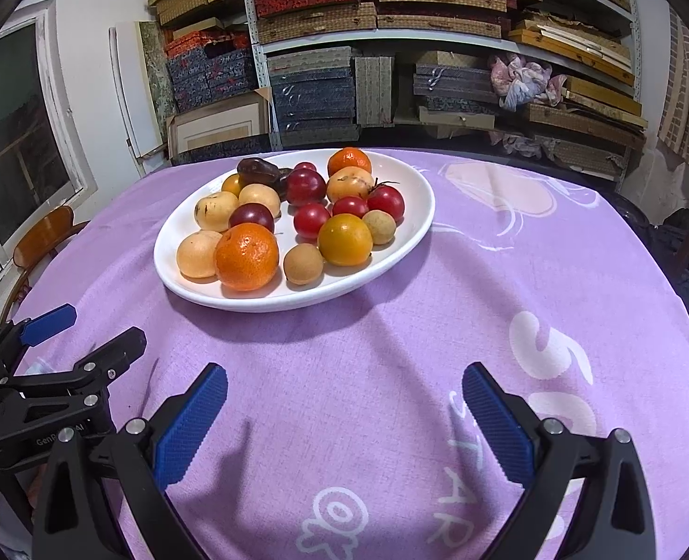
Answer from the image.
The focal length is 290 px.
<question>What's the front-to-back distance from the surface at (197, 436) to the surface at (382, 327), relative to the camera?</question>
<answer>10.2 centimeters, approximately.</answer>
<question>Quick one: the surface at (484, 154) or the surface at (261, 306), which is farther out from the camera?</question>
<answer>The surface at (484, 154) sits farther back.</answer>
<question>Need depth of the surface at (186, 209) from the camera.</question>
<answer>About 27.4 centimeters.</answer>
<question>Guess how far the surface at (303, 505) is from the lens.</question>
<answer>Somewhere near 10.6 centimeters.</answer>
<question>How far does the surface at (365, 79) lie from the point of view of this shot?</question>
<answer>The surface at (365, 79) sits about 107.3 centimeters away.</answer>
